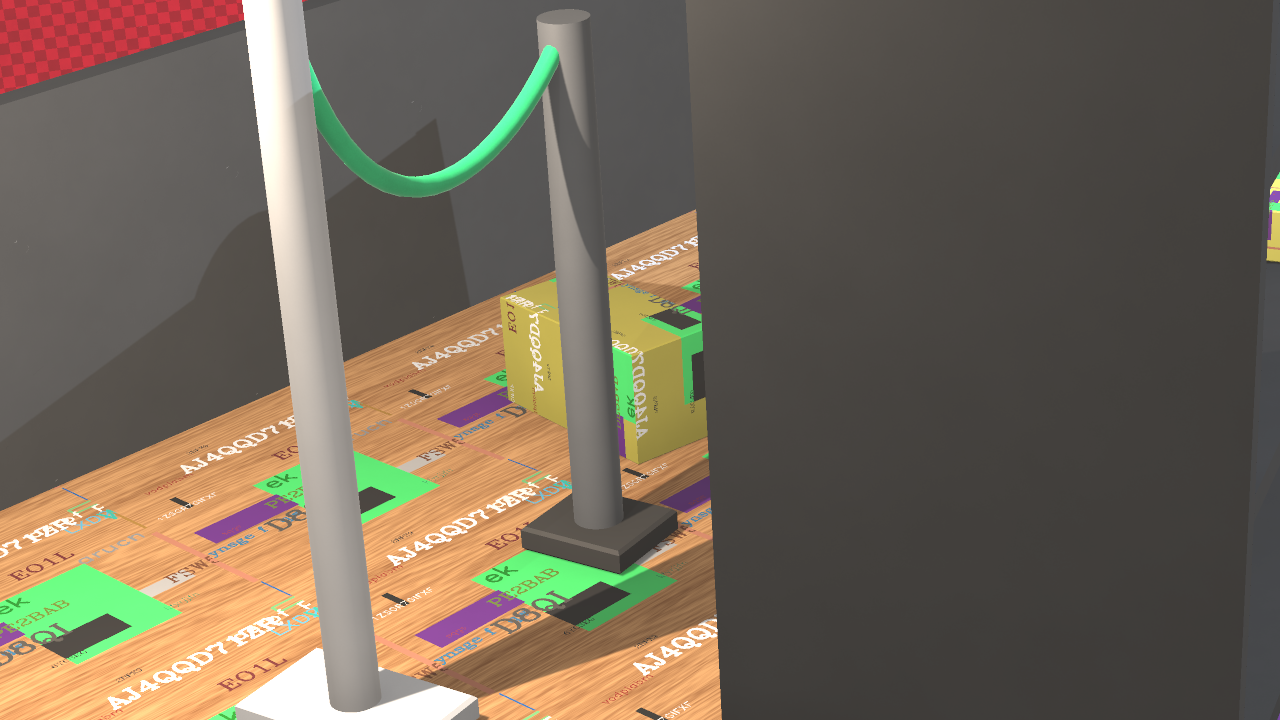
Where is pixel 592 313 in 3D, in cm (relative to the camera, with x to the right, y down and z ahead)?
(-2.6, -2.5, 135.0)

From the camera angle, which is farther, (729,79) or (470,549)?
(470,549)

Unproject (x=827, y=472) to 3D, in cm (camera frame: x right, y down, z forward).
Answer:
(8.6, 5.1, 113.5)

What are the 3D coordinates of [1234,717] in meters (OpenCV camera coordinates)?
(0.263, 0.158, 1.099)

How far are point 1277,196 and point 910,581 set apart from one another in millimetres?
336

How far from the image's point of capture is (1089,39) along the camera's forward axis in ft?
3.290

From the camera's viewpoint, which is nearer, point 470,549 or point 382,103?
point 470,549

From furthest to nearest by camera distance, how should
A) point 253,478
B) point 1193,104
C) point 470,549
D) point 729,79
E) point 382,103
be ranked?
point 382,103 > point 253,478 > point 470,549 > point 729,79 > point 1193,104

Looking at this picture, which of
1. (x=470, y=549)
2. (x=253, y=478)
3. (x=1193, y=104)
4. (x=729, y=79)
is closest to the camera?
(x=1193, y=104)

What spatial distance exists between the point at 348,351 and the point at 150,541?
1.148 ft

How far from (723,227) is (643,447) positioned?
1.365 feet

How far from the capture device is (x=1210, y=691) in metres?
1.098

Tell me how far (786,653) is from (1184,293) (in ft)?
0.908

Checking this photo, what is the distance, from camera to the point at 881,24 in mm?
1037

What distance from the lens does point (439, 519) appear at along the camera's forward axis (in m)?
1.457

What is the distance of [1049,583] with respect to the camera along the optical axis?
111.0 centimetres

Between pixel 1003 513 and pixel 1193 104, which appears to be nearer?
pixel 1193 104

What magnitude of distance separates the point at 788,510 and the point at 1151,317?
0.669 ft

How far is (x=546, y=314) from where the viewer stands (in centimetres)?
154.4

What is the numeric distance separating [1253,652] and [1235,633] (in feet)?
0.564

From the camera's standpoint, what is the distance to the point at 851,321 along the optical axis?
109.9 cm

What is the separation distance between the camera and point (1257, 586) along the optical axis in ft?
4.281

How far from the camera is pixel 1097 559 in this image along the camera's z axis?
1095 millimetres
